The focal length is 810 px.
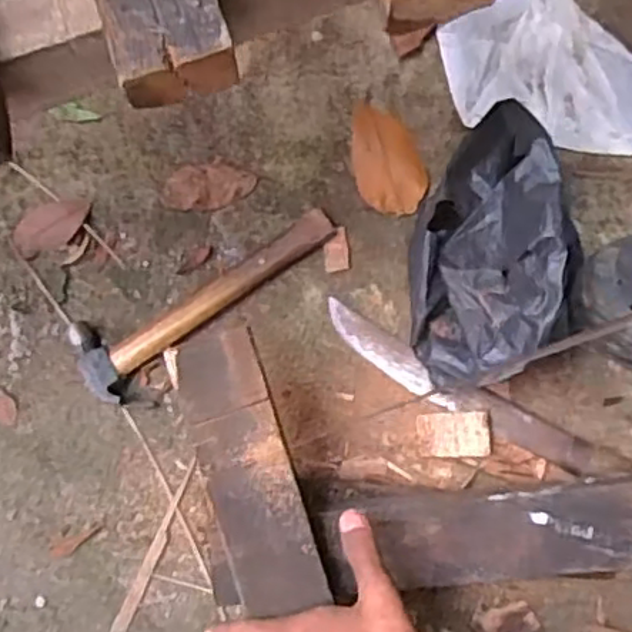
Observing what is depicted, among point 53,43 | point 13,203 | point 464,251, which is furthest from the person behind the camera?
point 13,203

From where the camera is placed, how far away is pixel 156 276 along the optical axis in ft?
2.38

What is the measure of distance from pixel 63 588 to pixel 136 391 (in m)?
0.17

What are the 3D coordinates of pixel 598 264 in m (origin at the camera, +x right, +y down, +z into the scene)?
(0.232, -0.042, 0.665)

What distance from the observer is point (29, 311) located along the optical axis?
2.360 ft

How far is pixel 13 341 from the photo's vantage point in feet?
2.34

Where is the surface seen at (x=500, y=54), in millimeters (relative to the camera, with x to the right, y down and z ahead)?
(168, -238, 742)

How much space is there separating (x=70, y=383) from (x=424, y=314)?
0.31 m

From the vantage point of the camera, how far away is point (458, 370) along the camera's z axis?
633 millimetres

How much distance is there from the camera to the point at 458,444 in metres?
0.67

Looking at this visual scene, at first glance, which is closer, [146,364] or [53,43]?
[53,43]

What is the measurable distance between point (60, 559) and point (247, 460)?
0.760 feet

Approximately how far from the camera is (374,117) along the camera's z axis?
737 mm

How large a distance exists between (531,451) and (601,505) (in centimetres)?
9.8

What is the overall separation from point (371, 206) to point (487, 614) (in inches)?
14.07

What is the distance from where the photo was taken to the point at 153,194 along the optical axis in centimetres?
73.0

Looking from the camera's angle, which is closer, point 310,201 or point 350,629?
point 350,629

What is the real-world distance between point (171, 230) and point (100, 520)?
0.26m

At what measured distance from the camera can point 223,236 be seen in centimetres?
73.1

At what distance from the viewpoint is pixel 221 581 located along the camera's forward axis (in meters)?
0.59

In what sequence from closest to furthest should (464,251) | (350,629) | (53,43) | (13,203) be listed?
(53,43)
(350,629)
(464,251)
(13,203)

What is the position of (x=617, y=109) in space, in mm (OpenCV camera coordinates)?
(274, -188, 738)

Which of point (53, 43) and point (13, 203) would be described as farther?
point (13, 203)
